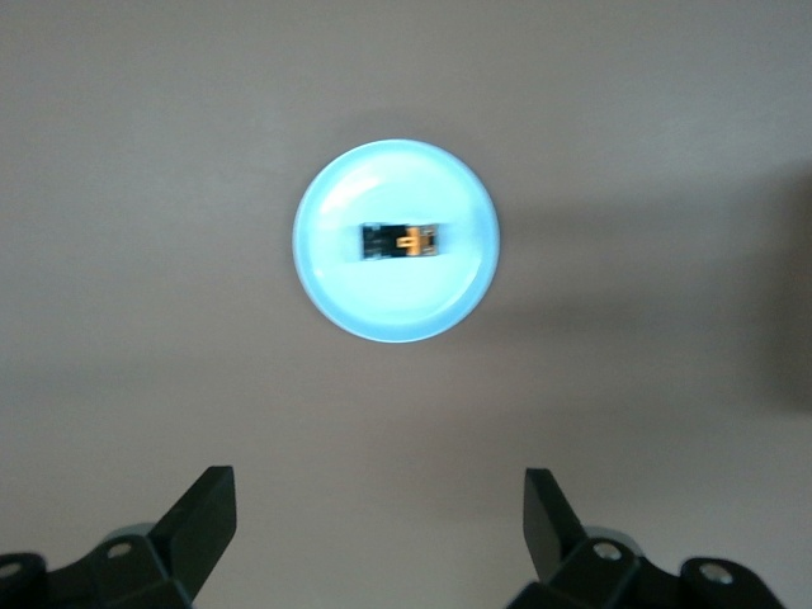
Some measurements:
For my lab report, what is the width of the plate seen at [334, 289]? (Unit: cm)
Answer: Looks like 19.1 centimeters.
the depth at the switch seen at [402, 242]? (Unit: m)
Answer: 0.434 meters.
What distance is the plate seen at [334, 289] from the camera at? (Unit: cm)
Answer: Approximately 47.4 centimeters.
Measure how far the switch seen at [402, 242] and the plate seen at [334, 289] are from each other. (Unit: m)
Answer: Roughly 0.087 meters in a straight line.
